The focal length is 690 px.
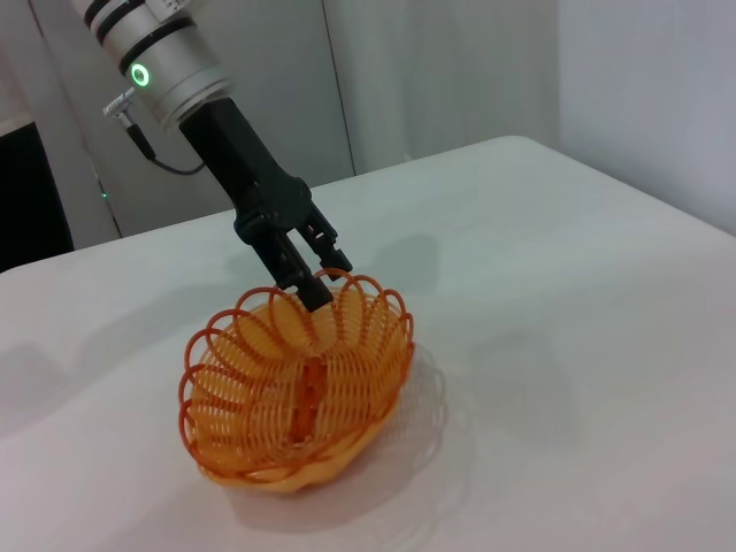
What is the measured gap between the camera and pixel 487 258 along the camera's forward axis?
591 mm

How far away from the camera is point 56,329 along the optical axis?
1.896 feet

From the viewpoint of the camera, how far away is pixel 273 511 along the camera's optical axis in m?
0.382

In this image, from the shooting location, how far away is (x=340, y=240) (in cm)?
65.2

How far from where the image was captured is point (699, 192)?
63.4cm

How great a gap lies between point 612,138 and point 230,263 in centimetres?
41.4

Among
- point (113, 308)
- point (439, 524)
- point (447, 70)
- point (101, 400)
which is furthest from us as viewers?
point (447, 70)

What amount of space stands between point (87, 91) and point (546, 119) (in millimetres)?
1347

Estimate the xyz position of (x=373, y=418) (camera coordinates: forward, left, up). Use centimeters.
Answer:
(37.8, 0.1, -7.6)

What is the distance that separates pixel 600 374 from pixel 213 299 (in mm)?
317

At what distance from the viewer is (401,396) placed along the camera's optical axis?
1.475 feet

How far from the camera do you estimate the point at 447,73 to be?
1.200 meters

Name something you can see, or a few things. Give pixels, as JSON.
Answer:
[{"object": "green ring light", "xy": [138, 76]}]

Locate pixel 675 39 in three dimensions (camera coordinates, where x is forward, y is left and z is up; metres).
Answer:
(0.612, -0.261, 0.208)

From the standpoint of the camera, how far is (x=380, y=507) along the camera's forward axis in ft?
1.231

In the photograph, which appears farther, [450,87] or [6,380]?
[450,87]

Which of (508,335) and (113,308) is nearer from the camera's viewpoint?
(508,335)

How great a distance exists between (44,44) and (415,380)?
164.7 centimetres
